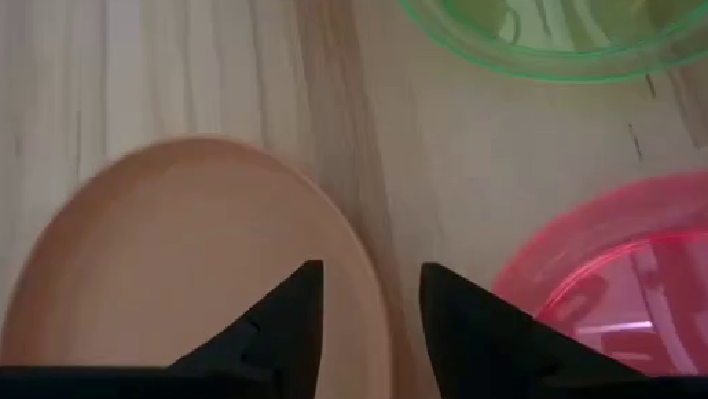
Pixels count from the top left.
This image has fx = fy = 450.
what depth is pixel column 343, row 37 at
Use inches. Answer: 8.2 inches.
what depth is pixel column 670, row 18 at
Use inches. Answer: 6.7 inches.
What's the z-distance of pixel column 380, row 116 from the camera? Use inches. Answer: 7.6 inches.
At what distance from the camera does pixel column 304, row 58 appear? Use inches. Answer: 8.3 inches.
